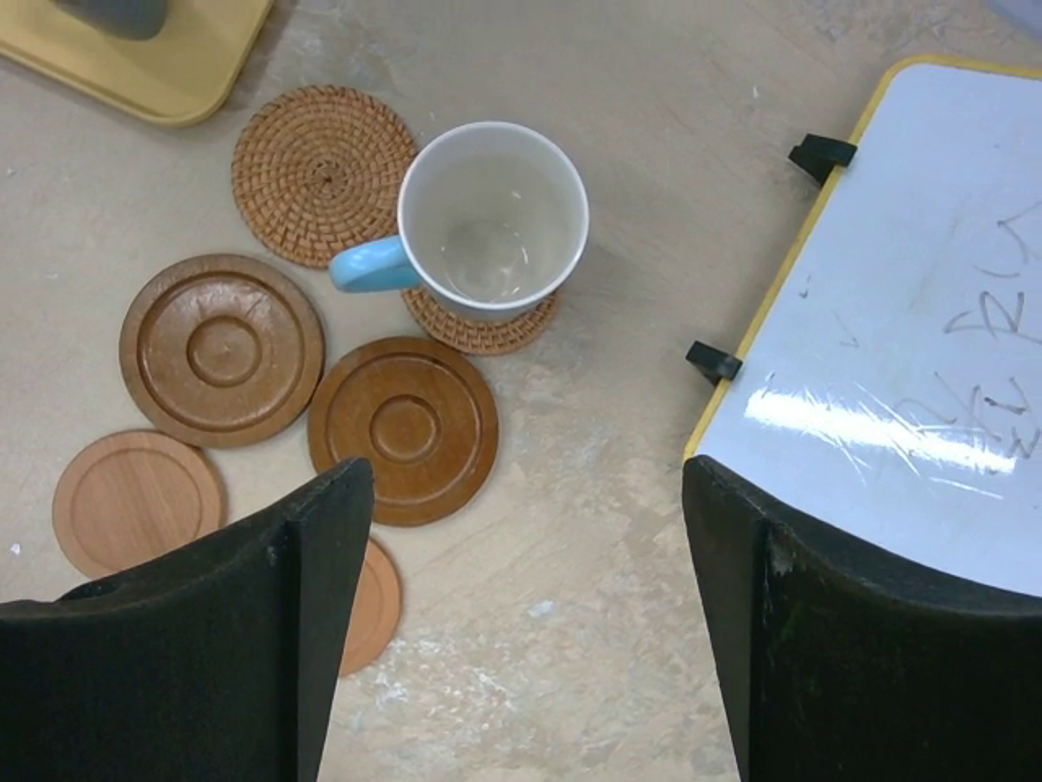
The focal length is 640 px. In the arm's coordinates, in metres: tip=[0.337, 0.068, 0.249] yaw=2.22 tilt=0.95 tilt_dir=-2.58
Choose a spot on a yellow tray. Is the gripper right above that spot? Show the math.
Yellow tray: at (168, 80)
Spot straight below the gripper: (482, 445)
Gap right in the image ~ -0.180 m
Gap up in the image ~ 0.208 m
Image right, in the arm's axes = (cos(yaw), sin(yaw)) = (cos(2.22), sin(2.22)) = (-0.605, 0.797)
Image up, in the arm's axes = (-sin(yaw), cos(yaw)) = (-0.797, -0.605)
Move = gap right * image right + gap up * image up = -0.180 * (-0.605, 0.797) + 0.208 * (-0.797, -0.605) = (-0.057, -0.269) m
Goal = tip + move = (0.337, 0.068) + (-0.057, -0.269) = (0.280, -0.201) m
Distance to move = sqrt((-0.057)**2 + (-0.269)**2) = 0.275 m
Lined up (within 0.02 m)? 0.275 >= 0.02, so no
